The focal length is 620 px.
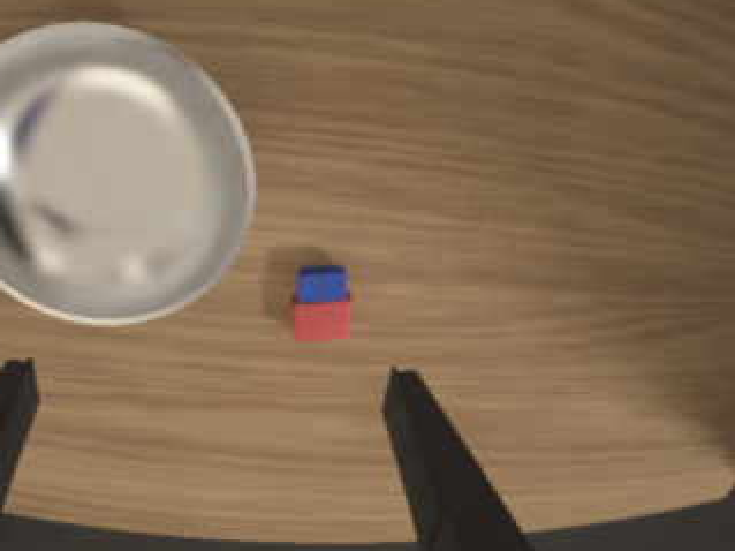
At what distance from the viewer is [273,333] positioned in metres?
0.307

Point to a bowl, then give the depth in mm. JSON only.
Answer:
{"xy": [95, 174], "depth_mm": 241}

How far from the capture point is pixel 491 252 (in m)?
0.305

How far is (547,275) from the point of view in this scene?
0.321m

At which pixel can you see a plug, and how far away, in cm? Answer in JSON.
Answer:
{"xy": [321, 305], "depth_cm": 29.0}

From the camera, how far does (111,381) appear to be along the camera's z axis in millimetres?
308

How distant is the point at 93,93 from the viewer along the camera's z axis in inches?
8.74

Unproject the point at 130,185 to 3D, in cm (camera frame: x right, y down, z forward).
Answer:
(-10.1, -3.8, 24.7)

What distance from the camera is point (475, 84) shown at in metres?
0.257

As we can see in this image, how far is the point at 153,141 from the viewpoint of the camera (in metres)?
0.239

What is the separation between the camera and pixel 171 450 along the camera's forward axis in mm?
343
